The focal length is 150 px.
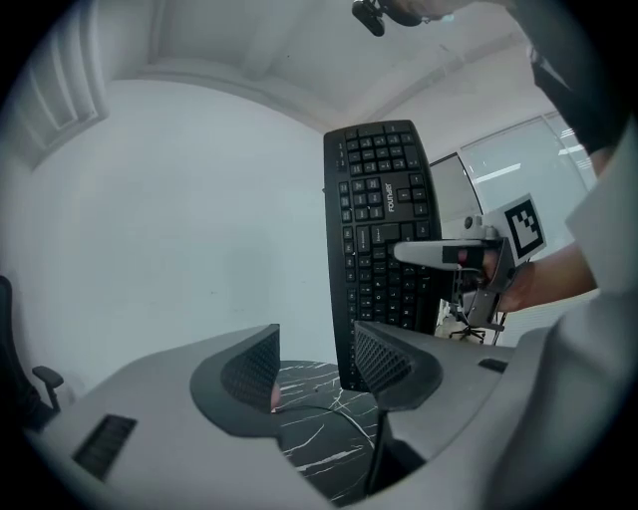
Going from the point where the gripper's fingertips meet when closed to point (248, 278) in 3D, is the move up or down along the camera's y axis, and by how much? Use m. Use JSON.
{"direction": "down", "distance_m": 0.073}

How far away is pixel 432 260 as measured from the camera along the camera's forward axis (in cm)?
14.5

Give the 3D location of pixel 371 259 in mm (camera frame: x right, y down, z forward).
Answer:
(68, 8, 188)

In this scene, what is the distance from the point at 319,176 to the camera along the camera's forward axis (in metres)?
1.115

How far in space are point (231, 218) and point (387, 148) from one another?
75.6 centimetres

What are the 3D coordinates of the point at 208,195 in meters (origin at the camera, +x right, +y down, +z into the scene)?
(-0.559, -0.293, 0.639)

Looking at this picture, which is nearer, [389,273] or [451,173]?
[389,273]

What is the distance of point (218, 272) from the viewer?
63.0 cm

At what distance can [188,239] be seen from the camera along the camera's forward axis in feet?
1.854

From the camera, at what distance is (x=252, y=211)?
0.772 metres

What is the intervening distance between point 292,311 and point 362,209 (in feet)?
2.499

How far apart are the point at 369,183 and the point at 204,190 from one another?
2.679ft

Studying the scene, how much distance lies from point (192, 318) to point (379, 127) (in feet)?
2.875

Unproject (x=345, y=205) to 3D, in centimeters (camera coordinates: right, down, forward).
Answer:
(3.6, -6.5, 19.8)

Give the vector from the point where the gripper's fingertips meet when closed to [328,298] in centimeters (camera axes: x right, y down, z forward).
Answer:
(5.5, 24.8, 86.6)

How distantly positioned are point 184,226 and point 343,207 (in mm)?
751

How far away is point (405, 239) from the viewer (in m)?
0.175

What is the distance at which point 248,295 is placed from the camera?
695mm

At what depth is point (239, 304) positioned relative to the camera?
66.1 centimetres

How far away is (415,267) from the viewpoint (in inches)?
6.67

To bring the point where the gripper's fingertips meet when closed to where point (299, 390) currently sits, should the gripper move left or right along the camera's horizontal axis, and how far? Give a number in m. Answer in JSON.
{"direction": "left", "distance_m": 0.082}

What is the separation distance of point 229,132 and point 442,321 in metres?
5.001

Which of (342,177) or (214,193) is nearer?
(342,177)

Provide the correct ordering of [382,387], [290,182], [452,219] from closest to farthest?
[382,387]
[290,182]
[452,219]

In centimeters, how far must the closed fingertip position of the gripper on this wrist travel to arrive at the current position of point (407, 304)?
12.3

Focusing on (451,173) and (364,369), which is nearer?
(364,369)

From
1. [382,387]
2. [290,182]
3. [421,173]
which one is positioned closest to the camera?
[382,387]
